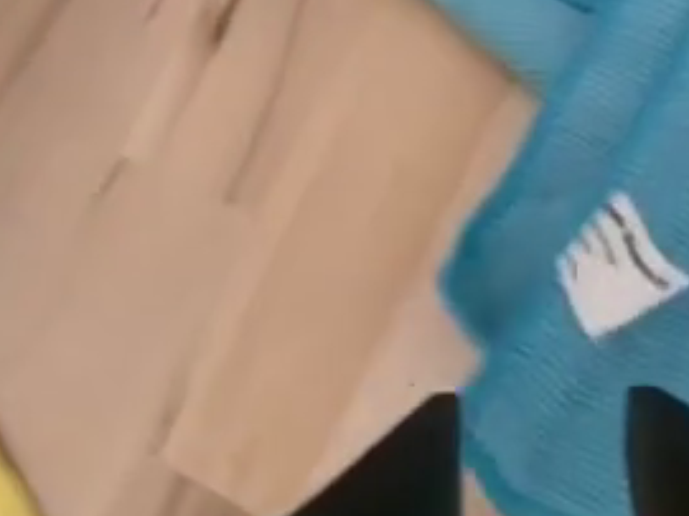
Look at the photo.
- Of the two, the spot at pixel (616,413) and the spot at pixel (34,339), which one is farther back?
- My answer is the spot at pixel (34,339).
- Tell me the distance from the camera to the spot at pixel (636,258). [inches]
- I'd estimate 6.8 inches.
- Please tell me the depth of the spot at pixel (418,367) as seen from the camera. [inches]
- 7.4 inches.
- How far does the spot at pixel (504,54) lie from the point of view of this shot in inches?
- 7.8 inches.
